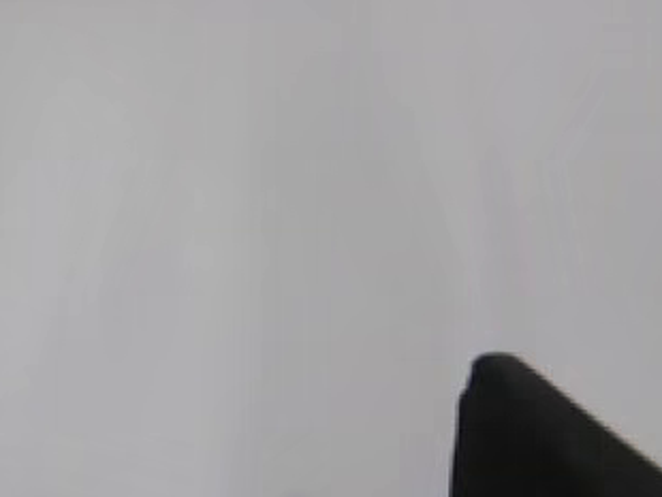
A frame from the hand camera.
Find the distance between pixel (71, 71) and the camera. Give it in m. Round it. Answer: 0.38 m.
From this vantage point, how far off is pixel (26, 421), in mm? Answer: Its depth is about 298 mm.
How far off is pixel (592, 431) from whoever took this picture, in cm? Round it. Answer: About 10 cm from the camera.
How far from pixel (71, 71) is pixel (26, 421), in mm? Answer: I get 140 mm.
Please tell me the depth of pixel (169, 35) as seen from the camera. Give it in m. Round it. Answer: Its depth is about 0.39 m.
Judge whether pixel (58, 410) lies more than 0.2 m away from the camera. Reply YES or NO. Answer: YES
